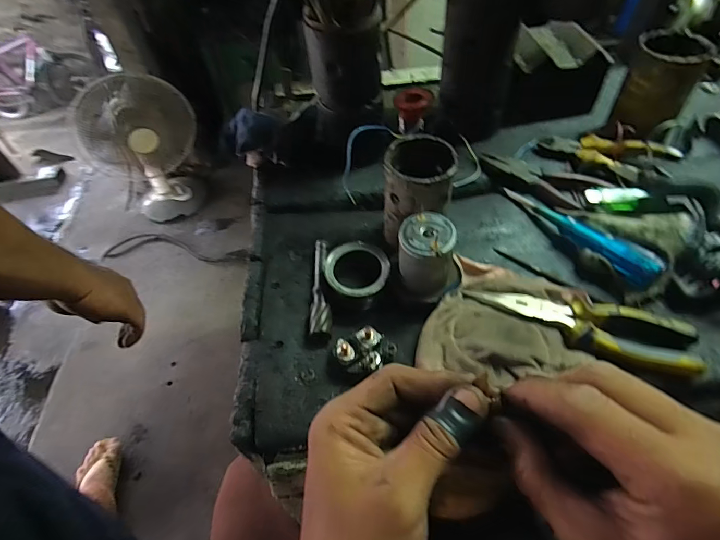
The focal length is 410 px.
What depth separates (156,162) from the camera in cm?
176.6

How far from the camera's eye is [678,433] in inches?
6.06

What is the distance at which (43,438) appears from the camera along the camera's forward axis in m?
1.286

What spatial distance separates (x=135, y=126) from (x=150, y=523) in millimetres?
1414

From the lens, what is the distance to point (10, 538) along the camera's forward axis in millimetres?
435

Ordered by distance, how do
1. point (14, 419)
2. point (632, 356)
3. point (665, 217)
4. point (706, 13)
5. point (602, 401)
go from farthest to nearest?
point (14, 419) > point (706, 13) > point (665, 217) > point (632, 356) > point (602, 401)

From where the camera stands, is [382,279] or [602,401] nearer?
[602,401]

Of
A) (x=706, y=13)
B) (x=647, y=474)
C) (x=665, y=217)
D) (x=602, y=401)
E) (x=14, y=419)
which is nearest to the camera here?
(x=647, y=474)

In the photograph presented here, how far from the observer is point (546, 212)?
45.0 centimetres

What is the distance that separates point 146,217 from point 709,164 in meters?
2.051

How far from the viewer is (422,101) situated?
53.0cm

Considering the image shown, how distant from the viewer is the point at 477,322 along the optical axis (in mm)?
371

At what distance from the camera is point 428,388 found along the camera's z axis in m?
0.216

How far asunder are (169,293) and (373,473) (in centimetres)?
168.1

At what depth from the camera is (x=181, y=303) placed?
1.554 metres

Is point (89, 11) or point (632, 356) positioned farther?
point (89, 11)

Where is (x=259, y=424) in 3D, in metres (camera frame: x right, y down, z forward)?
(-0.083, 0.129, 0.335)

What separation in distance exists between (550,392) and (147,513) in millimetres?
1180

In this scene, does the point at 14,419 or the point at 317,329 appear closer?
the point at 317,329

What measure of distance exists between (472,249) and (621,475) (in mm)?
320

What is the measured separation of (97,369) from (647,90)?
1.651 metres

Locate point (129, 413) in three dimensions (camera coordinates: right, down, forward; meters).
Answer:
(-0.753, 0.470, 1.328)

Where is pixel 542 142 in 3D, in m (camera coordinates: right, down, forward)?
(0.237, -0.165, 0.525)
